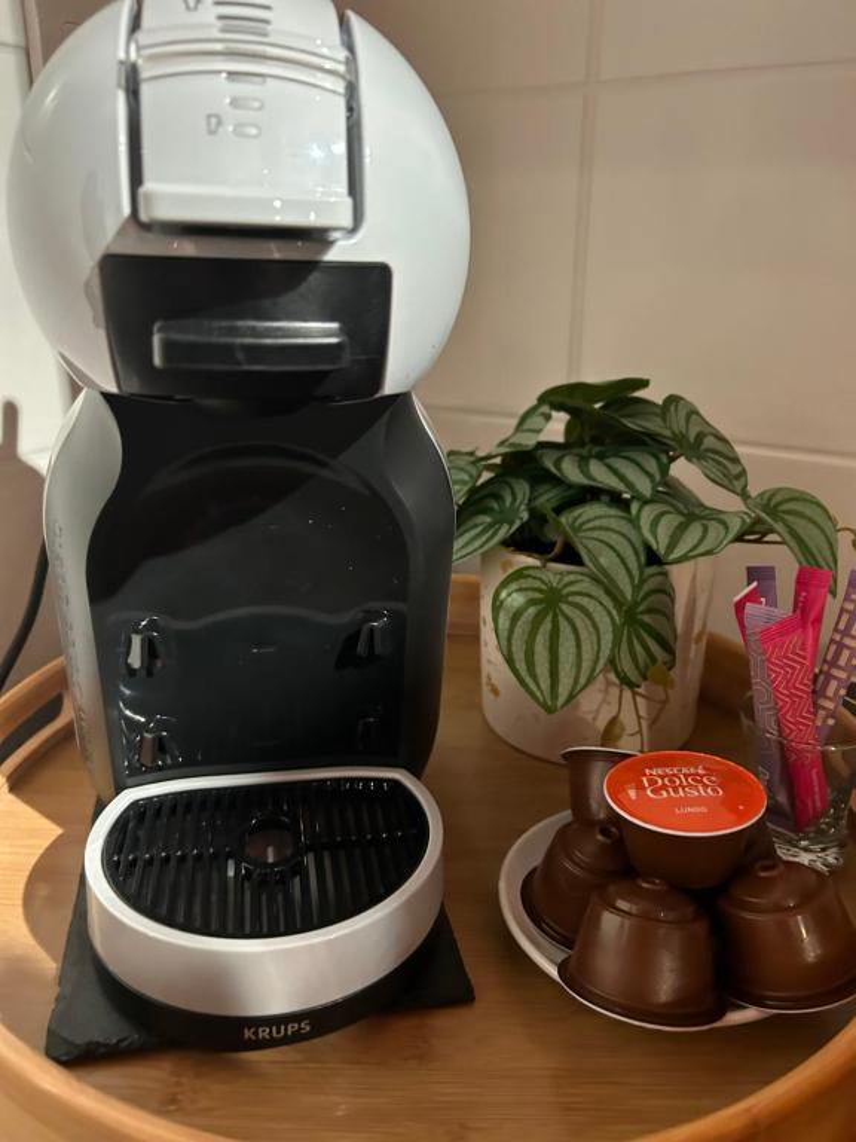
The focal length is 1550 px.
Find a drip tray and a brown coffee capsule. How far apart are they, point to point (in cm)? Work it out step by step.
Drip tray: at (265, 852), depth ≈ 52.5 cm
Brown coffee capsule: at (685, 815), depth ≈ 50.8 cm
Gap across the image ≈ 14.1 cm
Depth gap = 52.5 − 50.8 = 1.7 cm
Total distance = √(gap across the image² + depth gap²) = √(14.1² + 1.7²) = 14.2 cm
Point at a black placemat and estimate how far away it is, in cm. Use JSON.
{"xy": [128, 1035], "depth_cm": 49.0}
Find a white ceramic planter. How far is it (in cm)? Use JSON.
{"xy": [605, 687], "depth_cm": 62.6}
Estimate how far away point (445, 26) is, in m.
0.740
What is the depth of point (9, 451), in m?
0.700
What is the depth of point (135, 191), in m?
0.441
